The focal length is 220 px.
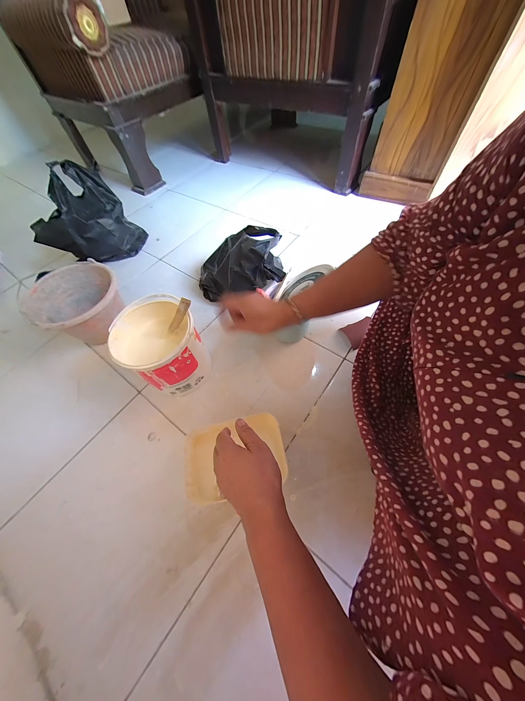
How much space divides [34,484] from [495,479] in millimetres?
816

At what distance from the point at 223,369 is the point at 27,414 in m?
0.543

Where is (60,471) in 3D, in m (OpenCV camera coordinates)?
(-0.466, 0.278, 0.517)

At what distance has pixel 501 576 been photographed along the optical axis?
0.412ft

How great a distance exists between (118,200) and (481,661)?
1199 mm

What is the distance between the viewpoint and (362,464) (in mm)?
466

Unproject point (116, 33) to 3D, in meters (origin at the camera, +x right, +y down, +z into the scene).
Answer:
(-0.524, -1.132, 0.802)

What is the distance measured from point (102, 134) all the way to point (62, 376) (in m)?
1.342

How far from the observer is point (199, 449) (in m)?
0.462

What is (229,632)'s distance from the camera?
1.224 feet

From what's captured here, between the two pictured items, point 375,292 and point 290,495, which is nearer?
point 375,292

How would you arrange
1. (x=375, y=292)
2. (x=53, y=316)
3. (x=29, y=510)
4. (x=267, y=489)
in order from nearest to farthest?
(x=267, y=489) < (x=375, y=292) < (x=29, y=510) < (x=53, y=316)

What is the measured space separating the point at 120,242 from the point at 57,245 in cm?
18.1

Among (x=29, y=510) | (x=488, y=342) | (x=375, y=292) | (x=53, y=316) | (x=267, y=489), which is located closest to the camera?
(x=488, y=342)

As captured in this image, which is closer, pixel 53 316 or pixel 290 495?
pixel 290 495

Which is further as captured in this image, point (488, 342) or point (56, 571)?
point (56, 571)

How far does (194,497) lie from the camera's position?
0.416 meters

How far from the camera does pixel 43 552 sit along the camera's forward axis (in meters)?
0.449

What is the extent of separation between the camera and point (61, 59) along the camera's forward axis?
81.1 cm

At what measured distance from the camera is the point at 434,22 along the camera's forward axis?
1.939ft

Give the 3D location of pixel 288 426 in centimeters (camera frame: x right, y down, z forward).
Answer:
(6.1, 18.1, 53.1)

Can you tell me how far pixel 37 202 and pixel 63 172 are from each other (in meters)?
0.698

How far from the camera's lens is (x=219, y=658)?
1.181 feet
